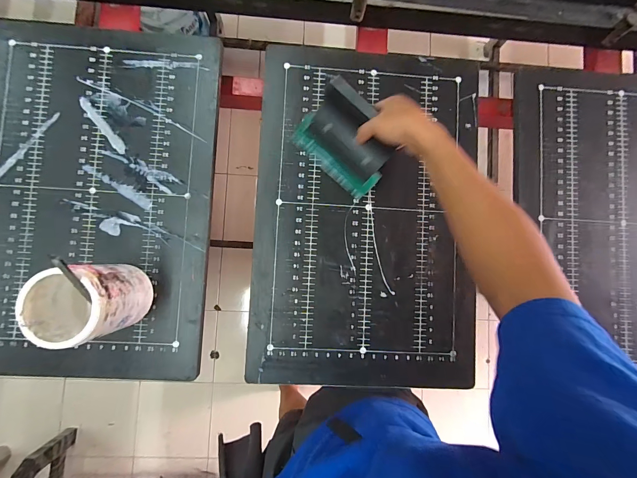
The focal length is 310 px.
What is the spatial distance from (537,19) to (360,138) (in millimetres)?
475

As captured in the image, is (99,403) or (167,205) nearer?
(167,205)

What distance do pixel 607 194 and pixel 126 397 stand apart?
5.945ft

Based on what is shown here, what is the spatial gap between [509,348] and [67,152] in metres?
0.698

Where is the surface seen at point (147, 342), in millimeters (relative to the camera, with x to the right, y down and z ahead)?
(-287, 174, 513)

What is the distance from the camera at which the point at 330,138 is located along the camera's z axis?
51.2 cm

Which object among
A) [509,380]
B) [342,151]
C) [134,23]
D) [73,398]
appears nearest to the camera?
[509,380]

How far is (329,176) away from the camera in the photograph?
0.543 m

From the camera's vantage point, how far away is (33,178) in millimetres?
523

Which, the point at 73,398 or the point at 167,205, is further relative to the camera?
the point at 73,398

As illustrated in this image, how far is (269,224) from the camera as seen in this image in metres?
0.536

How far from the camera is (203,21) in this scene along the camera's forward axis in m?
1.362

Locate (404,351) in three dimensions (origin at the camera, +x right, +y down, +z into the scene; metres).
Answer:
(0.150, 0.196, 0.534)

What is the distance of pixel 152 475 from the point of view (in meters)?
1.337

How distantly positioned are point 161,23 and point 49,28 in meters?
0.841

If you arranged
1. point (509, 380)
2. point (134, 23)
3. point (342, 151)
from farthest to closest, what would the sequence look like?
1. point (134, 23)
2. point (342, 151)
3. point (509, 380)

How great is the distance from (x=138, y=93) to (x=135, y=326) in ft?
1.315

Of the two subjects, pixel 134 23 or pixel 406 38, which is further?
pixel 406 38

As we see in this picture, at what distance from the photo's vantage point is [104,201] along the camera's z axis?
523mm

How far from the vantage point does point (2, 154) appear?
52.4 cm

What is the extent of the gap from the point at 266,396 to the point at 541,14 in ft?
5.028

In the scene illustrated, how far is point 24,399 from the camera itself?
1446 millimetres

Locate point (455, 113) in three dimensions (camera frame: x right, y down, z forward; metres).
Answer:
(0.257, -0.235, 0.573)
